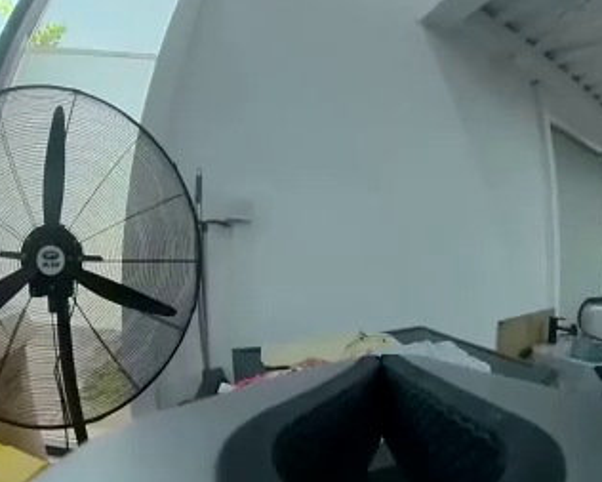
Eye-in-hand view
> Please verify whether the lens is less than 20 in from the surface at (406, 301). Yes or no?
No.
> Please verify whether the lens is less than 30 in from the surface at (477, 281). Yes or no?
No.
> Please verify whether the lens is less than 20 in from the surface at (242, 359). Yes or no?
No.
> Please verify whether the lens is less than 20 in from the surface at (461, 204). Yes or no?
No.
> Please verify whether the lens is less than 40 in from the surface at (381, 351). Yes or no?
Yes.
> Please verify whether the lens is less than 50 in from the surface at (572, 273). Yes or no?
No.
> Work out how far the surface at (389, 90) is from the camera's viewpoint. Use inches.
About 45.2 in.
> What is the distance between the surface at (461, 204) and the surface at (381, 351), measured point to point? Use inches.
About 38.0 in.
